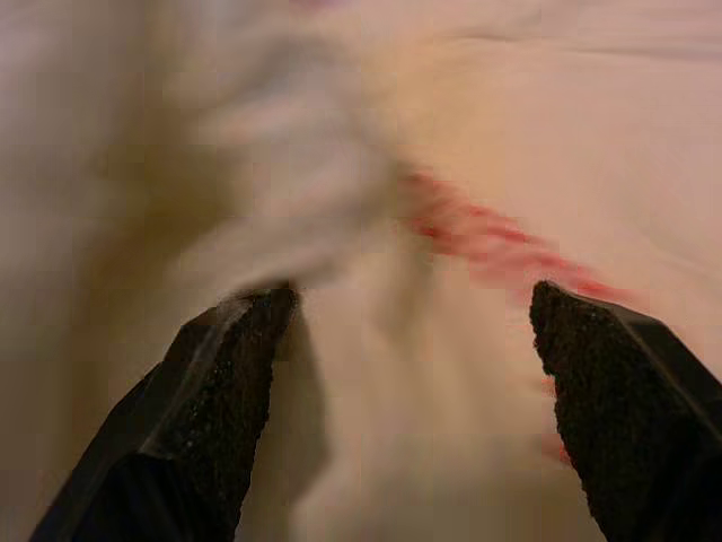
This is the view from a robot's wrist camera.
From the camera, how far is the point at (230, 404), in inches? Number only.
2.9

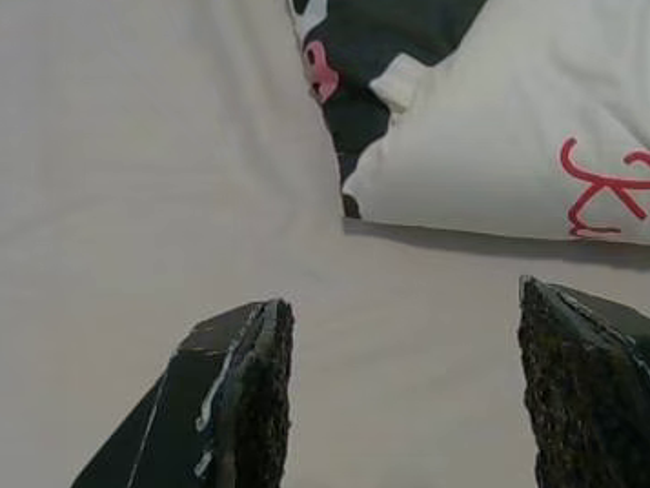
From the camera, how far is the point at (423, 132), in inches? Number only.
13.5

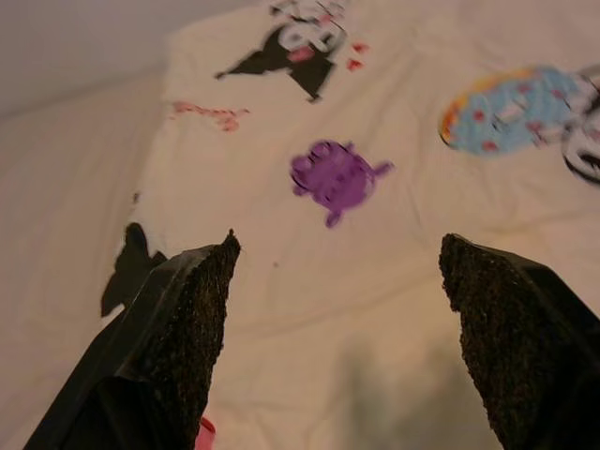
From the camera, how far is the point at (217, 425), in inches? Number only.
11.8

